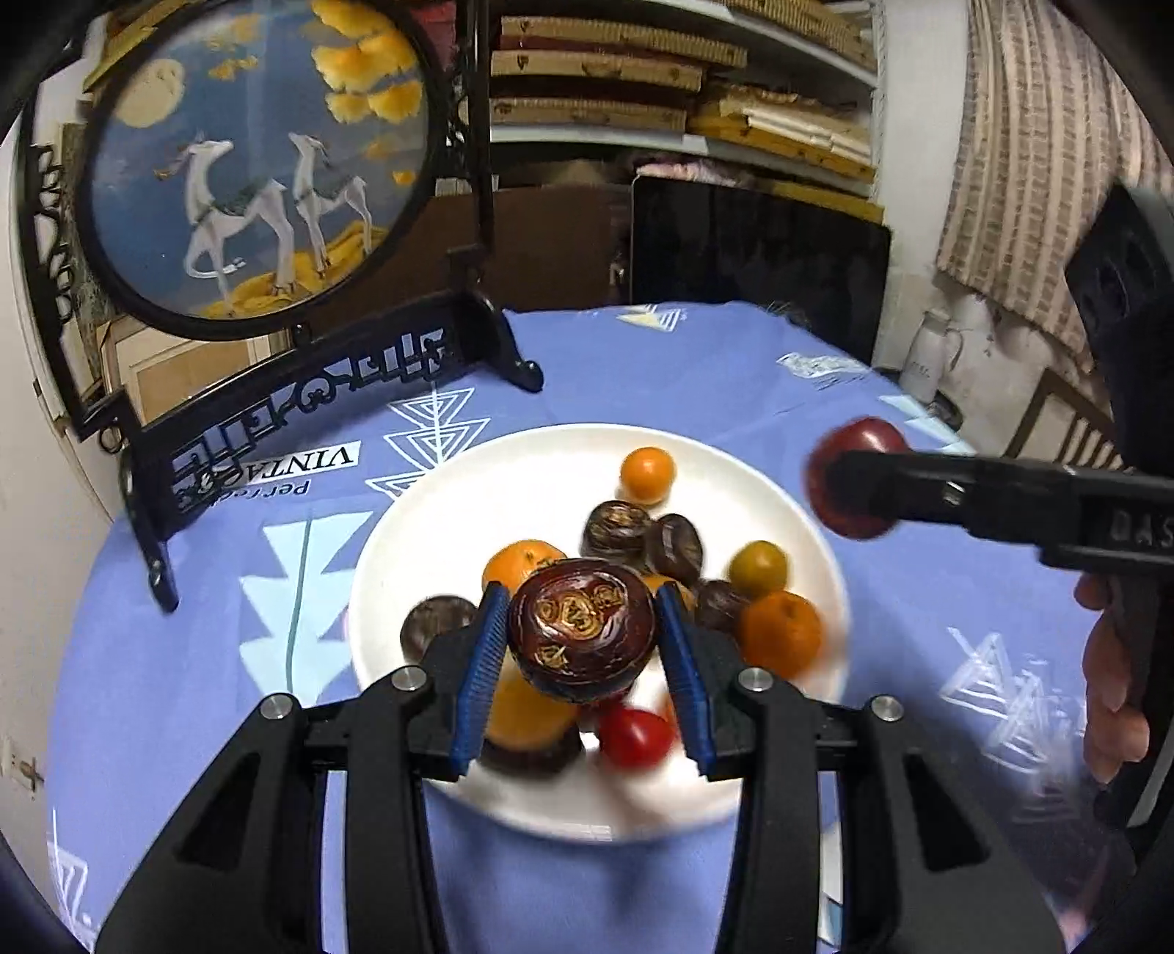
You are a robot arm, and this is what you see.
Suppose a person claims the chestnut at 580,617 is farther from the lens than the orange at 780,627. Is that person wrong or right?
wrong
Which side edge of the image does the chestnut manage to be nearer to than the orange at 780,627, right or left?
left
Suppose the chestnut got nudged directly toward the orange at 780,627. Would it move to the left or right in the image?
right
